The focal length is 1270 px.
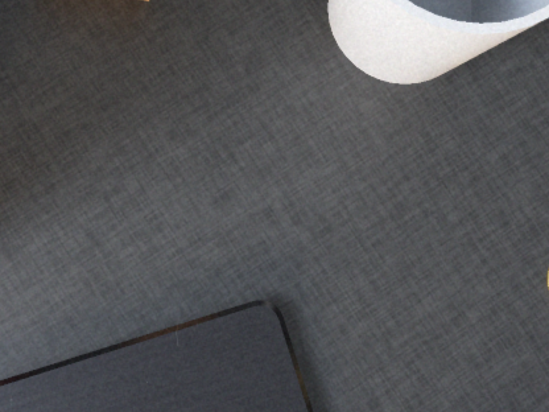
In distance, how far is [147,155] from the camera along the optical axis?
18.02 inches

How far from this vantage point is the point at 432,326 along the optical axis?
0.458 metres

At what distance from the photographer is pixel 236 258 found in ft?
1.495

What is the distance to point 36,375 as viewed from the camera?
0.432 meters

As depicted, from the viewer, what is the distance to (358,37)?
427mm

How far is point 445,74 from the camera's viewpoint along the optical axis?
47.1 cm

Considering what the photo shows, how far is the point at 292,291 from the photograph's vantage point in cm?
45.6

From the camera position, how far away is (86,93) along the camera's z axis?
0.459 metres
